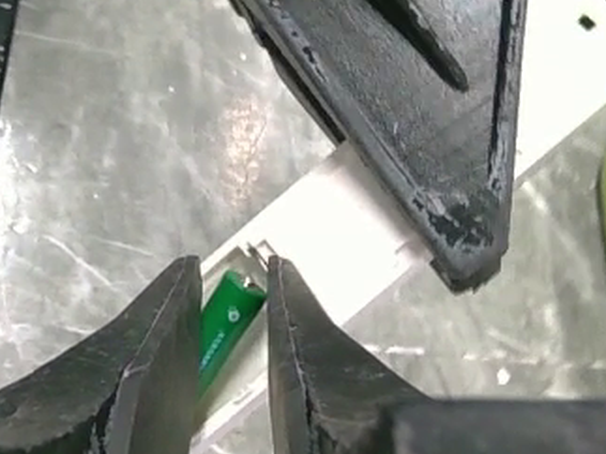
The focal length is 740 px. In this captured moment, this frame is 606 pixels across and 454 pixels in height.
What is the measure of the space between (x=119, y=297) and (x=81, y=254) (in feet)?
0.086

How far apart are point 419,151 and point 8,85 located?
268mm

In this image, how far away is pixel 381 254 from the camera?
150mm

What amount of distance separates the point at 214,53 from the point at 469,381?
0.210 metres

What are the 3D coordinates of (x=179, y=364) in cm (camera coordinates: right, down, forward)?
(-2.1, 2.4, 12.7)

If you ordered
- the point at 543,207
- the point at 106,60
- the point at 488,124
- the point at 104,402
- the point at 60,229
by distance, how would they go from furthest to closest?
the point at 543,207 > the point at 106,60 > the point at 60,229 > the point at 488,124 > the point at 104,402

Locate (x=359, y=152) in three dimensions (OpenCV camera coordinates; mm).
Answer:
(11, -15, 147)

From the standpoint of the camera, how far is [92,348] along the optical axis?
0.316ft

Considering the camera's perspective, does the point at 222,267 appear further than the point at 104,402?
Yes

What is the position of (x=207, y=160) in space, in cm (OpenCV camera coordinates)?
(-4.8, -3.3, 36.4)

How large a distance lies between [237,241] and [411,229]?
0.117 feet

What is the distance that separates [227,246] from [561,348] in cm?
28.0

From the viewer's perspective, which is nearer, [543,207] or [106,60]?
[106,60]

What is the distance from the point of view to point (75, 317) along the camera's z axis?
323 millimetres

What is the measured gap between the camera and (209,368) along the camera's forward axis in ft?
0.490

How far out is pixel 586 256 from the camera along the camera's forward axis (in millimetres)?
409

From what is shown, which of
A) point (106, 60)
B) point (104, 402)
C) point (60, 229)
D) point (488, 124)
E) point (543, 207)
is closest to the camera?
point (104, 402)

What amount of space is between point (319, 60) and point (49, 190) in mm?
231

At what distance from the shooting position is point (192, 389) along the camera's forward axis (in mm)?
145

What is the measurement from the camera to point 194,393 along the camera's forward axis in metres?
0.149

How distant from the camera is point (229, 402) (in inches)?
5.96

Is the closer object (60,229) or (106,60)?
(60,229)

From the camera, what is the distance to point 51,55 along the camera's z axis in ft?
1.176
